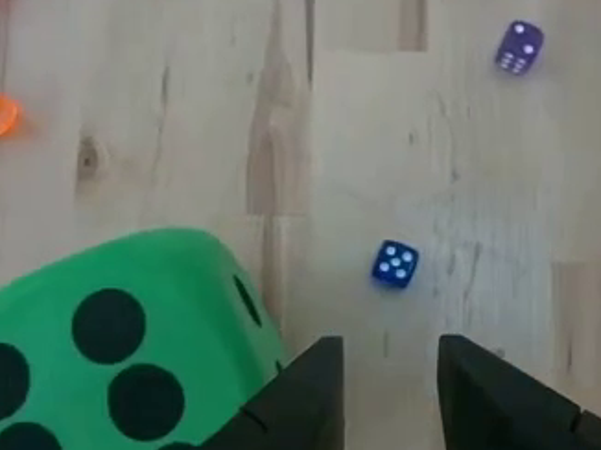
Is the tiny blue die seen at (393, 262) inside 0.16 m of the manipulator's finger tips? (Y/N)
=> Y
How far must the arm move sideways so the gripper is aligned with the green die seen at (96, 384) (meters)?
=> 0.064 m to the left
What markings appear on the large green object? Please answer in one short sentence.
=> The large green object is marked with black round spots.
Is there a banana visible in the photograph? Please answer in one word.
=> No
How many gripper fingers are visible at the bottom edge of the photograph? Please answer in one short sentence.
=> Two gripper fingers are visible at the bottom edge.
